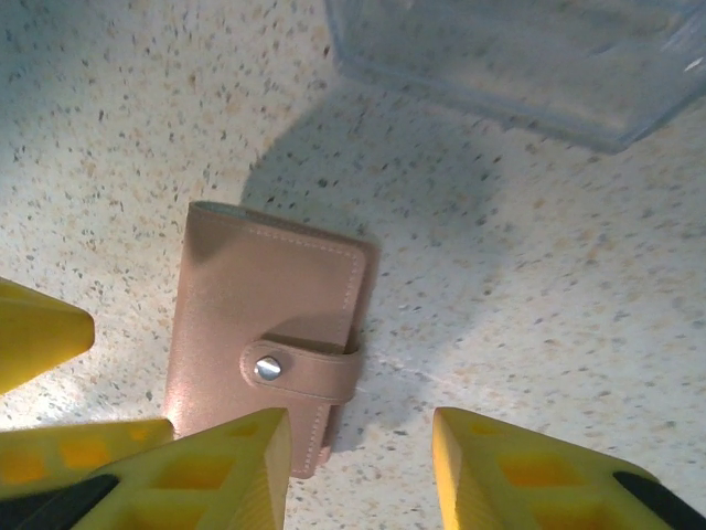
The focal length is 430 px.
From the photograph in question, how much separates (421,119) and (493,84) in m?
0.027

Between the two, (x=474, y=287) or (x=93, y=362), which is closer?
(x=474, y=287)

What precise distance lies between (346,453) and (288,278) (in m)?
0.089

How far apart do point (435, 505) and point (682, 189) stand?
158mm

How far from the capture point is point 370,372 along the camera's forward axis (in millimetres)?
184

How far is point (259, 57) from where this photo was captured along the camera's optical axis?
16.6cm

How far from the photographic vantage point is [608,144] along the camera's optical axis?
14.6 cm

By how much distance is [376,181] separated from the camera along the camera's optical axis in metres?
0.166

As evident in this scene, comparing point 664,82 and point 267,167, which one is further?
point 267,167

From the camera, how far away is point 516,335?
16.7 centimetres

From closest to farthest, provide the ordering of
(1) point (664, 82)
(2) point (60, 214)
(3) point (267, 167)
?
1. (1) point (664, 82)
2. (3) point (267, 167)
3. (2) point (60, 214)

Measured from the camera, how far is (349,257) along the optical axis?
15.7 centimetres

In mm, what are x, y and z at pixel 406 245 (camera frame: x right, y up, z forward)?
(20, 9, 169)

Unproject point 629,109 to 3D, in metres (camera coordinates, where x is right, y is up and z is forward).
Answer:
(0.092, 0.053, 0.143)

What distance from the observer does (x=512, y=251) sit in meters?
0.161

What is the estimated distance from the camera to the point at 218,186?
18.1 centimetres

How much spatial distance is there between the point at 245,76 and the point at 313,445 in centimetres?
15.1

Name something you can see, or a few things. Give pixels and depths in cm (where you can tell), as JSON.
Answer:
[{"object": "card holder", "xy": [270, 331], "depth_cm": 16.6}, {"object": "clear plastic tray", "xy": [519, 55]}]
